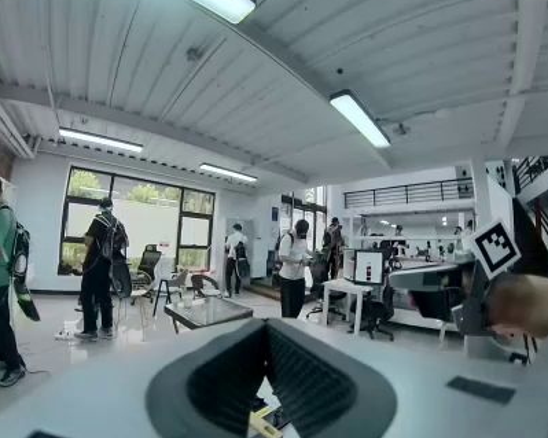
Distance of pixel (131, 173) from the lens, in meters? Roughly 3.86m from the viewpoint.
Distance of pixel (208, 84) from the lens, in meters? Roughly 1.88m from the viewpoint.
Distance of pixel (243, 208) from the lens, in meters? Roughly 5.48m from the viewpoint.
